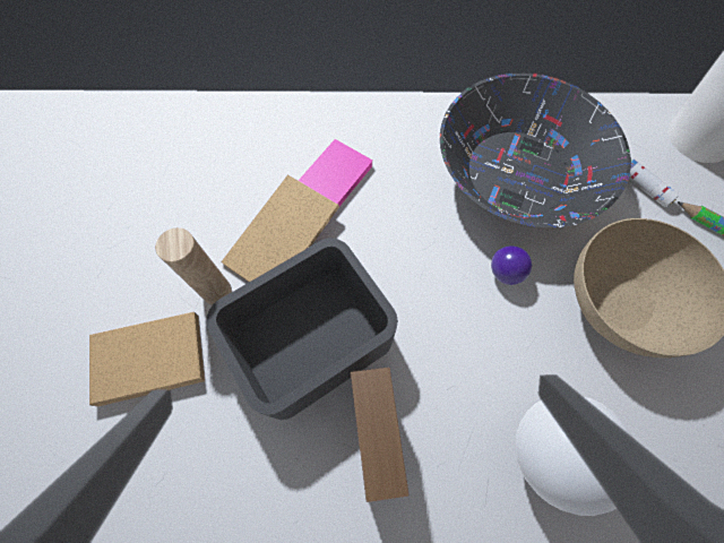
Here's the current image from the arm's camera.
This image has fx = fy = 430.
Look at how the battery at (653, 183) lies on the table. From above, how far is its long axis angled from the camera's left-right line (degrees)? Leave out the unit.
50
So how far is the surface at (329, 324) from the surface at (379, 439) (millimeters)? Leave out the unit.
102
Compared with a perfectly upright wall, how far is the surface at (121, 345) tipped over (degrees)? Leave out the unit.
90
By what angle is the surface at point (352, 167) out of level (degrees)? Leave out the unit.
0
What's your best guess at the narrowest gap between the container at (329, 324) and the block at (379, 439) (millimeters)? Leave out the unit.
6
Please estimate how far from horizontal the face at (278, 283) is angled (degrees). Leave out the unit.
90
